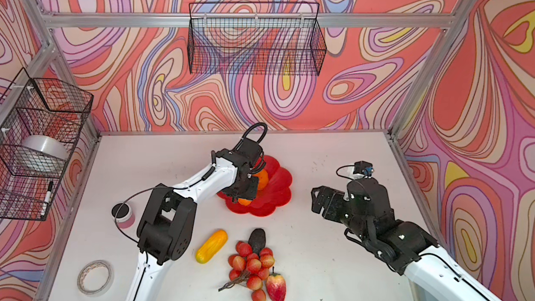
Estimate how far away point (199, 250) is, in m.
0.887
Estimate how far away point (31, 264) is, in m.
0.883
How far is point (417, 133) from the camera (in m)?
1.146
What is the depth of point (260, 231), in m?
0.928
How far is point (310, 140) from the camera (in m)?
1.229
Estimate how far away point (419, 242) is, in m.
0.533
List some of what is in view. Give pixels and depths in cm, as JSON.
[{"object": "dark fake avocado", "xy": [257, 239], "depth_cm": 90.6}, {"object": "red fake strawberry", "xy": [276, 284], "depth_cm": 81.7}, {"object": "silver tape roll in basket", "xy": [38, 154], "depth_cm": 71.2}, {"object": "red fake grape bunch", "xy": [248, 268], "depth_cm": 81.1}, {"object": "aluminium frame back crossbar", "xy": [48, 19], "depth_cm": 90.7}]
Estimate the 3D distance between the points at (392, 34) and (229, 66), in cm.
52.8
